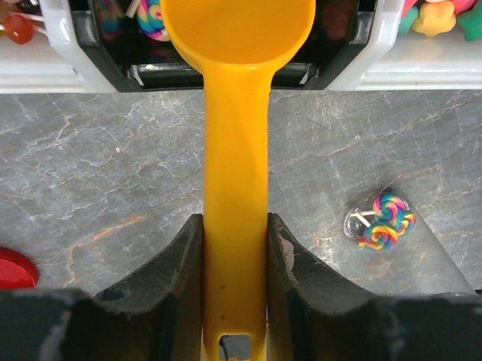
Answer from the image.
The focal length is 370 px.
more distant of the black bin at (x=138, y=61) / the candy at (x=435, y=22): the candy
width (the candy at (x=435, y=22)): 2.2 cm
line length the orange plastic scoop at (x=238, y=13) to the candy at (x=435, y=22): 14.1 cm
